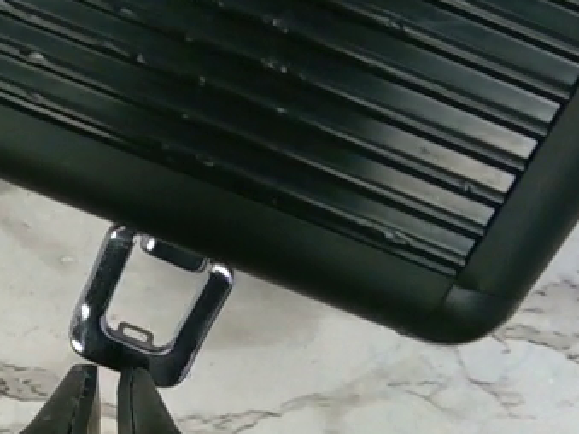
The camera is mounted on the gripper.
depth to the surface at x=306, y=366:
192 millimeters
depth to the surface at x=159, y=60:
99 millimeters
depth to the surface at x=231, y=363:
191 millimeters
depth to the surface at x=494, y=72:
101 millimeters
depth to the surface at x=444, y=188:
106 millimeters
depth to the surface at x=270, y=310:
186 millimeters
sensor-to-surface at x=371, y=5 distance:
97 millimeters
